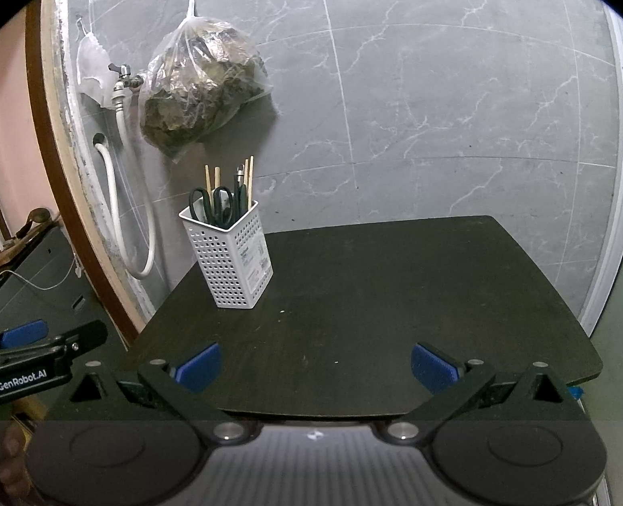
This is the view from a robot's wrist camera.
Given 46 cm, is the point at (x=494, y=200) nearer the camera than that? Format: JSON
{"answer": false}
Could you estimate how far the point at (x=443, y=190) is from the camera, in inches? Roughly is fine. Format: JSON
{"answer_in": 24}
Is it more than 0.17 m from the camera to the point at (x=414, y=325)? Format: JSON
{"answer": true}
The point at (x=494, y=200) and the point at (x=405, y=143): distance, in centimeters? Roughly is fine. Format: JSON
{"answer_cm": 25}
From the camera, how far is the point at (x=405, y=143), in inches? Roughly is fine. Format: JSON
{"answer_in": 23}
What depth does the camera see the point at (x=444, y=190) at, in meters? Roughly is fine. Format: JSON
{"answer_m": 0.61}
